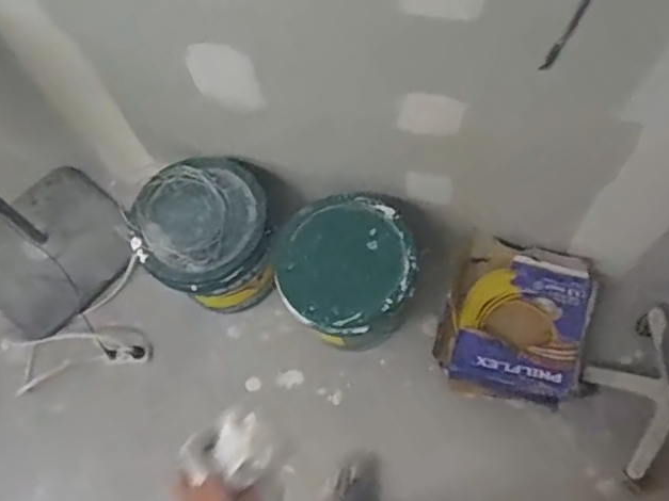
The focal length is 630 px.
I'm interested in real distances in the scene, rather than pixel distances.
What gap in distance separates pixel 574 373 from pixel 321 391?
56.3cm

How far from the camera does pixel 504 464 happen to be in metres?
1.401

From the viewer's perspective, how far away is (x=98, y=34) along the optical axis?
3.838 feet

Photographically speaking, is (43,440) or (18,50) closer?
(18,50)

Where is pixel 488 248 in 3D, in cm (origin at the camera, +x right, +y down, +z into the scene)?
(34.7, -0.4, 141.5)

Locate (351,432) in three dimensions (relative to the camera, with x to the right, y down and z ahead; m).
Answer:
(0.040, 0.420, 1.458)

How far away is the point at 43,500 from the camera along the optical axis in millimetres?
1438

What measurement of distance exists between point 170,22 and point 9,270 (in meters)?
0.866

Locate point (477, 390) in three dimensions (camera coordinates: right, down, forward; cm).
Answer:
(32.7, 32.0, 143.0)

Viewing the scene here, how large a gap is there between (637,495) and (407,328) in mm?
591

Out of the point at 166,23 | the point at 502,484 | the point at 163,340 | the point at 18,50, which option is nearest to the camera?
the point at 166,23

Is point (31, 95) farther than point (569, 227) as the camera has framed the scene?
Yes

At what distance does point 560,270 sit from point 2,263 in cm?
135.5

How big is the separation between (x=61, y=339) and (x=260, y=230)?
1.906ft

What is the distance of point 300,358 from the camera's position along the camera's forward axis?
1.508 m

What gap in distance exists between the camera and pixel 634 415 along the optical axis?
1283 mm

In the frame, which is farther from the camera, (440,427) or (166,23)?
(440,427)

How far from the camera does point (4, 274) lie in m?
1.613

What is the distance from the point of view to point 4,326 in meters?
1.548

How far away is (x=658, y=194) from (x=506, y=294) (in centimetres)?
36.8

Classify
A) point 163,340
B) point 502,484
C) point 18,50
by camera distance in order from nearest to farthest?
point 18,50 < point 502,484 < point 163,340

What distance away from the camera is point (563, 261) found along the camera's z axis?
4.505 feet

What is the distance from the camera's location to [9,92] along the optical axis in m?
1.540
